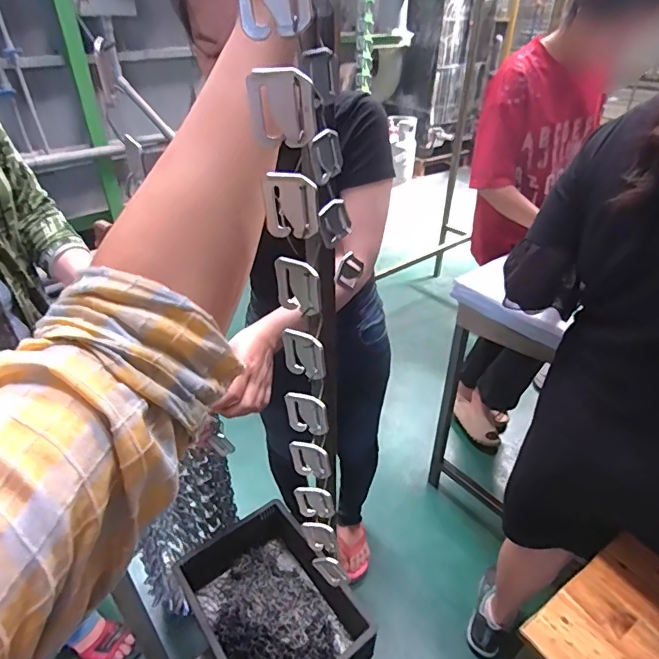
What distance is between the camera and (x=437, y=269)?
270.0 cm

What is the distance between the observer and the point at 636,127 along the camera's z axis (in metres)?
0.596

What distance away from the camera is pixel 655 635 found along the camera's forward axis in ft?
2.161

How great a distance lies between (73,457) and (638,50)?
1430 millimetres

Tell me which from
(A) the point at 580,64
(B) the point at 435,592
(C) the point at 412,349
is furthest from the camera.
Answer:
(C) the point at 412,349

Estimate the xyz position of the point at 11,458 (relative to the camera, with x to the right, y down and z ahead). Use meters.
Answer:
(-0.120, 0.049, 0.175)

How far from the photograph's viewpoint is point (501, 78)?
1166 mm

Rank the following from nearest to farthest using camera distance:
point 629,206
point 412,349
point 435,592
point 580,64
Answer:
1. point 629,206
2. point 580,64
3. point 435,592
4. point 412,349

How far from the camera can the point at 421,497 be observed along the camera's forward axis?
1602 millimetres

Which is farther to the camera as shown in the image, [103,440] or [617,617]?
[617,617]

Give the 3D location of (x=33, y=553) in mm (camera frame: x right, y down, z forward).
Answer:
(-109, 83, 171)

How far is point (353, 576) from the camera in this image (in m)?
1.315

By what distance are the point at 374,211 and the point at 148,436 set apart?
0.582 meters

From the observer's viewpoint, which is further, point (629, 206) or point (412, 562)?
point (412, 562)

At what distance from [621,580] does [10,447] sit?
0.869m

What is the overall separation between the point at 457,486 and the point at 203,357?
1544 millimetres

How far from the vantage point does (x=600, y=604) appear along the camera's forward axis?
694 millimetres

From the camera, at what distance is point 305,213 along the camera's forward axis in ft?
0.927

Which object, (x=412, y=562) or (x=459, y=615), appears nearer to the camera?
(x=459, y=615)

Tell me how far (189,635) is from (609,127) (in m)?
1.444

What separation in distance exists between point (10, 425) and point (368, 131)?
0.656 meters

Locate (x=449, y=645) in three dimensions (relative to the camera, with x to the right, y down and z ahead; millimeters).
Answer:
(315, 829, 1215)

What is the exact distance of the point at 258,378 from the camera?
0.605 meters
